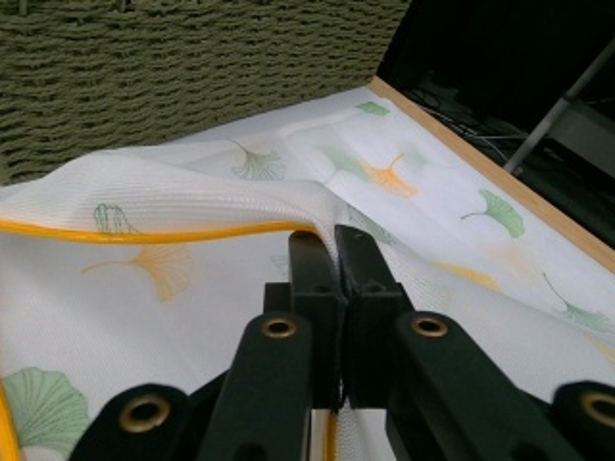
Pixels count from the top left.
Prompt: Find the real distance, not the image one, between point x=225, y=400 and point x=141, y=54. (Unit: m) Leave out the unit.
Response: 0.260

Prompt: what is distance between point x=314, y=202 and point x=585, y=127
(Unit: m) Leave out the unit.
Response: 1.634

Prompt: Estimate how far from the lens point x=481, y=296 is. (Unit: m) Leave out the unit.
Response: 0.293

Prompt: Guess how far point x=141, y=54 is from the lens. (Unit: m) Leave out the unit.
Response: 0.257

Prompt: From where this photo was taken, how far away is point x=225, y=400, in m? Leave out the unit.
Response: 0.055

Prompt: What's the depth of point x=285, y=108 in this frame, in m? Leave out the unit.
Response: 0.398

